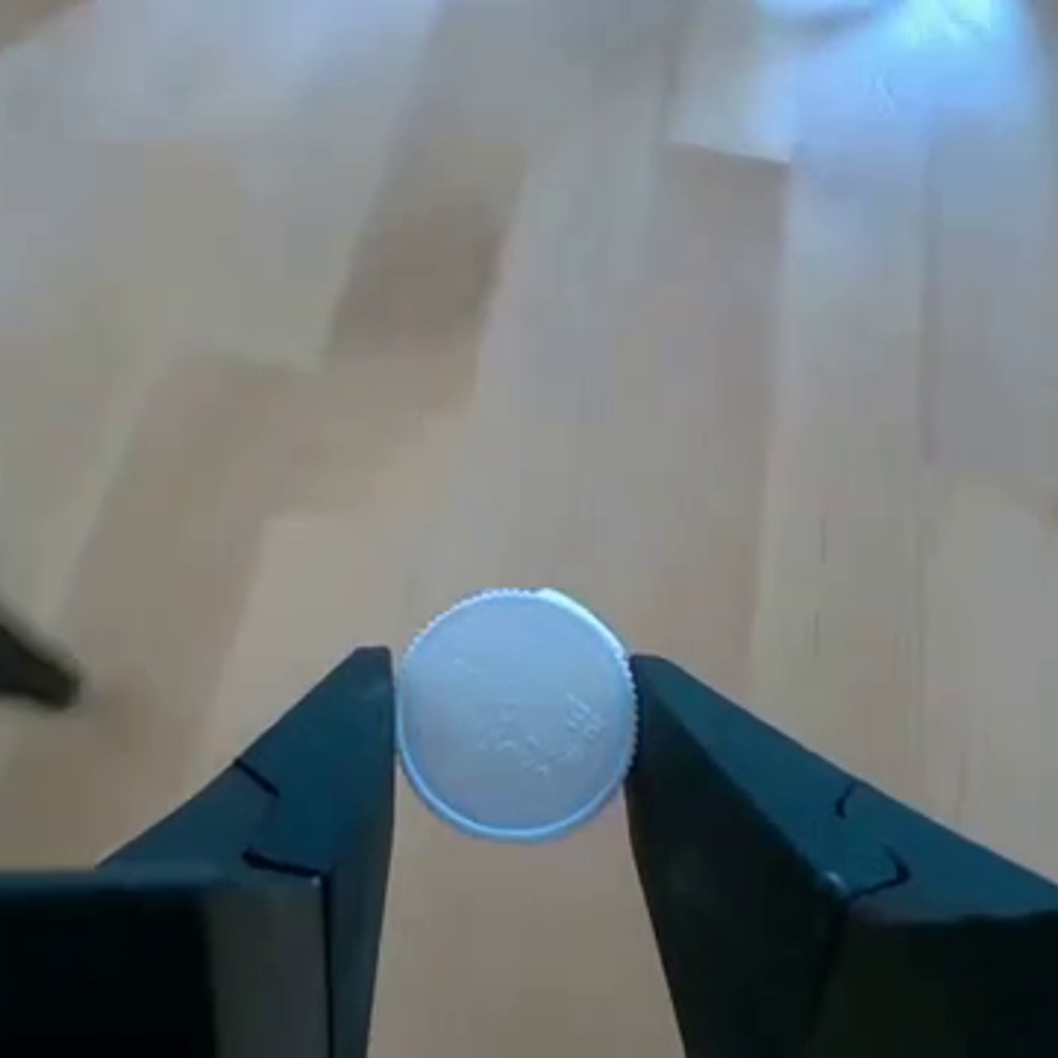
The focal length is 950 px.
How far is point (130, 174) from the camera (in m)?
0.34
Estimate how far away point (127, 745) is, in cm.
25.2
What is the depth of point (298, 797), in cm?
7.1
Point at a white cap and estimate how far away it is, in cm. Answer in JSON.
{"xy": [515, 692], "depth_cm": 10.2}
